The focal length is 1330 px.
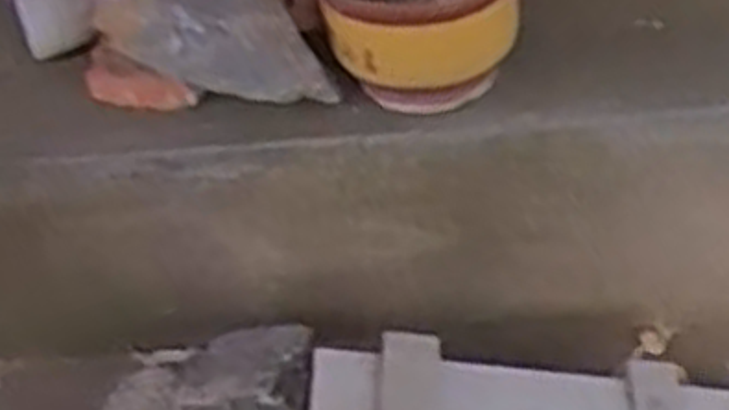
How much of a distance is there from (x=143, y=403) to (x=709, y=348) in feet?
1.774

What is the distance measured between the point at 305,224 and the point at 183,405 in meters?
0.195

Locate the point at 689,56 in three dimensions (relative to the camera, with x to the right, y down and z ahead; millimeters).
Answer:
(309, -141, 1249)

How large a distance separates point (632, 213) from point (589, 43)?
17.8 centimetres

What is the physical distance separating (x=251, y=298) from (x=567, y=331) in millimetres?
306

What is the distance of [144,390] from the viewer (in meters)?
1.266

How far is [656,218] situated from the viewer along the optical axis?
1.210 metres

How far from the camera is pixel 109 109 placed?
1.212 meters

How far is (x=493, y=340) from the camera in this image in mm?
1297

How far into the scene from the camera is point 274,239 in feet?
4.114

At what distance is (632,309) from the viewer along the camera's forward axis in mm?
1263

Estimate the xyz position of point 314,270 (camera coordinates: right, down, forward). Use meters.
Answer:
(-0.047, 0.062, 1.265)

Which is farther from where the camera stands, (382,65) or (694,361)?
(694,361)

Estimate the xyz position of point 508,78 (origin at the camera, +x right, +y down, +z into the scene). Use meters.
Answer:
(0.136, -0.119, 1.252)

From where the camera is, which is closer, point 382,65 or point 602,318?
point 382,65

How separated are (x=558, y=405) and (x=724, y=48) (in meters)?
0.372

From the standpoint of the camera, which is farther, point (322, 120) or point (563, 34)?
point (563, 34)

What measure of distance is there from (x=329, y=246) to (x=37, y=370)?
1.167ft

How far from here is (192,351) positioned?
1.339 m

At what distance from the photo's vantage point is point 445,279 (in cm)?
125.9

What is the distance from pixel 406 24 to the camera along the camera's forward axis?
1080 mm
